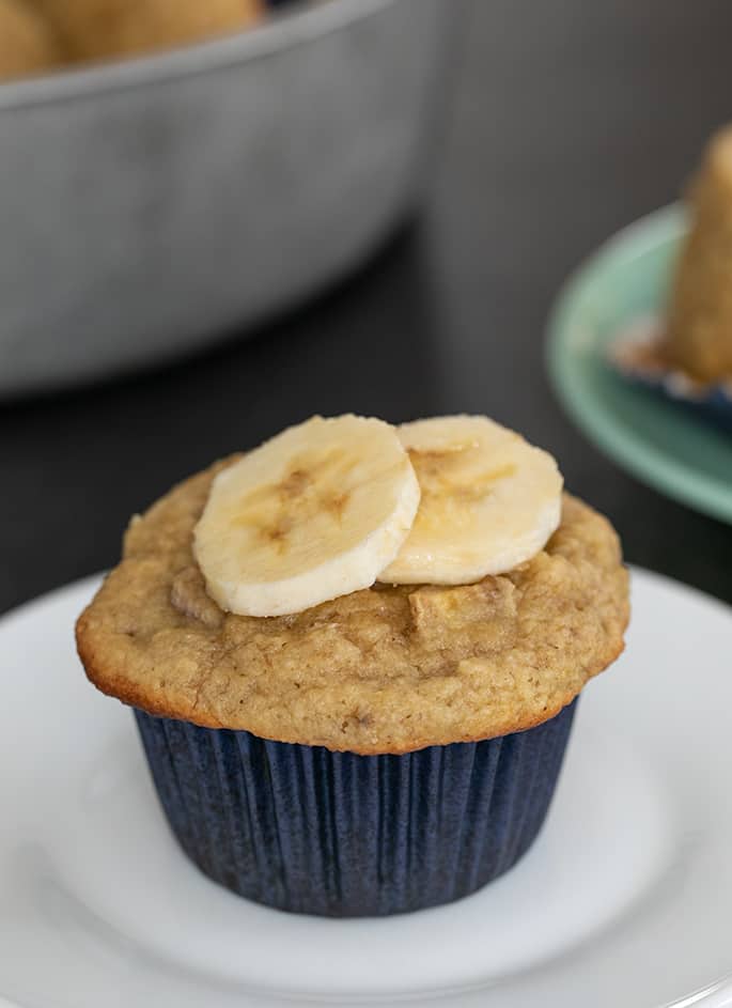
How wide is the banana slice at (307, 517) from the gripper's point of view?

0.03 meters

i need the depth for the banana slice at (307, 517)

0.30 meters

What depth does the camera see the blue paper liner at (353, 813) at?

0.31 meters

